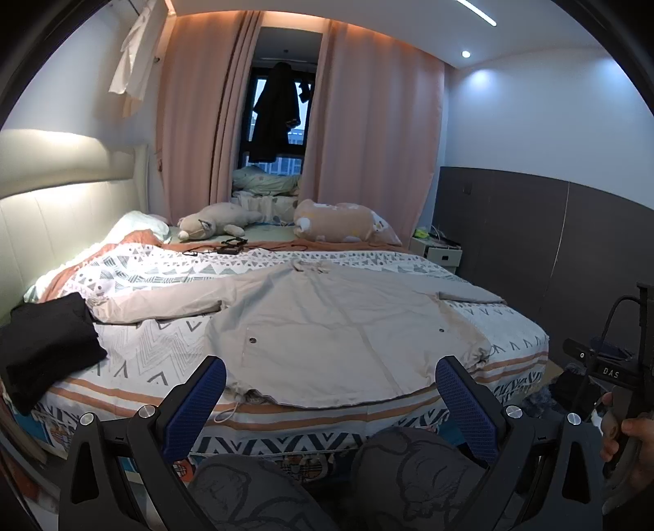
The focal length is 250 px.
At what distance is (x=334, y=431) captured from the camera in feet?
1.237

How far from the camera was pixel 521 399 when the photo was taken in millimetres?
644

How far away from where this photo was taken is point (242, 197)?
1.866 m

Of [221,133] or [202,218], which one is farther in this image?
[221,133]

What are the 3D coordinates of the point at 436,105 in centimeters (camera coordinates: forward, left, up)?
(178.9, -103.0, 170.6)

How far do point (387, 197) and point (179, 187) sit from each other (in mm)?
1729

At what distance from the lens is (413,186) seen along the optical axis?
206.5 centimetres

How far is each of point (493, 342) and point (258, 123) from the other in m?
2.310

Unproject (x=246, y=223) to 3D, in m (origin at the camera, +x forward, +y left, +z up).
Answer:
(1.642, 0.568, 0.421)

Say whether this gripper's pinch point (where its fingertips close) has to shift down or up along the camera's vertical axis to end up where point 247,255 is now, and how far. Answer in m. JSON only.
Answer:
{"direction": "up", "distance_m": 0.164}

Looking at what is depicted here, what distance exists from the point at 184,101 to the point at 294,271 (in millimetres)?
1718

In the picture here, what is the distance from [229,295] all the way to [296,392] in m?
0.434

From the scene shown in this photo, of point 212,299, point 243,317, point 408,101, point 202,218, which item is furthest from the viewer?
point 408,101

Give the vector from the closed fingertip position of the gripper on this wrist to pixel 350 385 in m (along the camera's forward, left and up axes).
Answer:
(0.278, -0.039, -0.140)

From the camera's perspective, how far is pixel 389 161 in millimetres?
1956

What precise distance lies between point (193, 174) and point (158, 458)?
2.051 m

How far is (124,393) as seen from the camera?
0.937 feet

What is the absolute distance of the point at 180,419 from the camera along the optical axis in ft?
0.219

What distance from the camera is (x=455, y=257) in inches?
78.16

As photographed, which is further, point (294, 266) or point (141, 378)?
point (294, 266)

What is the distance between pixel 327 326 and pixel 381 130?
1.929m

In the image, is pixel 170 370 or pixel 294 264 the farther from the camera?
pixel 294 264

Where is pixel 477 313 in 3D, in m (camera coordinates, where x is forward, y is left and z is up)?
(0.738, -0.503, -0.099)

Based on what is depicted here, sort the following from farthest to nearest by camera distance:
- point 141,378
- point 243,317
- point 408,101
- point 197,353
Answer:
point 408,101, point 243,317, point 197,353, point 141,378

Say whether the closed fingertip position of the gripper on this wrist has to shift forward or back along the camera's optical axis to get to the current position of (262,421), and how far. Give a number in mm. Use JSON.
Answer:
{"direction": "forward", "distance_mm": 210}

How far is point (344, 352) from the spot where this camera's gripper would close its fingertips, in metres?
0.383

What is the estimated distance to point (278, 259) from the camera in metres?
1.095
